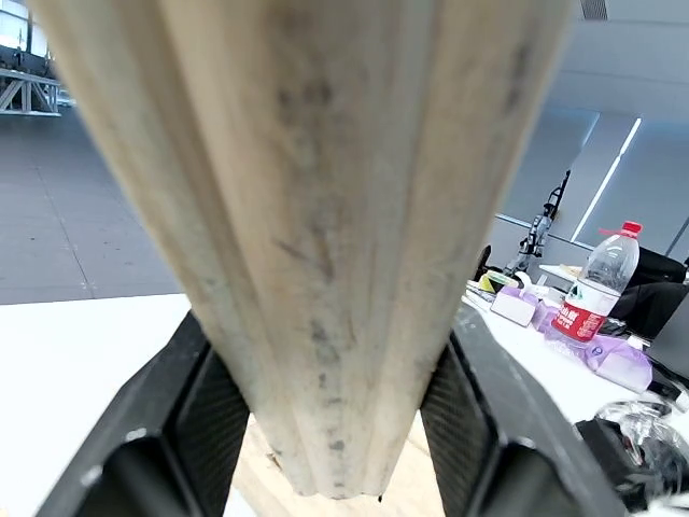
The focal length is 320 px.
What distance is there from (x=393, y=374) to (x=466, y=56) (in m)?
0.05

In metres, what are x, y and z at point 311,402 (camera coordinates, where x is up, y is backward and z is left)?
(-0.027, -0.069, 0.007)

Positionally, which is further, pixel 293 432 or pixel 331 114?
pixel 293 432

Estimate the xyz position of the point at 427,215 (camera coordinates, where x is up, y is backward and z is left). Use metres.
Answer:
(0.007, -0.041, -0.011)

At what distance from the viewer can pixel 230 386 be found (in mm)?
67

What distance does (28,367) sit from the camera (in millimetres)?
273

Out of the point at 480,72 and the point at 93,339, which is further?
the point at 93,339

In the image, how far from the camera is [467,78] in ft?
0.10

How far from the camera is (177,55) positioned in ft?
0.10

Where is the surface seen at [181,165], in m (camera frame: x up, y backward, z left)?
(0.012, -0.037, 0.018)

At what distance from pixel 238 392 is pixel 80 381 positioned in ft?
0.98

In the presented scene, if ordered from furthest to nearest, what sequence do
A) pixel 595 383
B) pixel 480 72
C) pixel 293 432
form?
pixel 595 383, pixel 293 432, pixel 480 72

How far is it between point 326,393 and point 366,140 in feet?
0.17

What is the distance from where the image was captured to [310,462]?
9.2 cm

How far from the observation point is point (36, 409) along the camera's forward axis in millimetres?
243

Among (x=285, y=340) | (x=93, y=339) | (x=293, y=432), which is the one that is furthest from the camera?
(x=93, y=339)

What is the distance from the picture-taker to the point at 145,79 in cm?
3.1

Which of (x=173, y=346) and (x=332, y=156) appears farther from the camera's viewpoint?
(x=173, y=346)

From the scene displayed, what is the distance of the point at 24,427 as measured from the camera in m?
0.23

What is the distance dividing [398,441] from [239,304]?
6.1cm

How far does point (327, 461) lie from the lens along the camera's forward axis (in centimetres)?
9.0

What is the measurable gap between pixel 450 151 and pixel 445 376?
0.04m
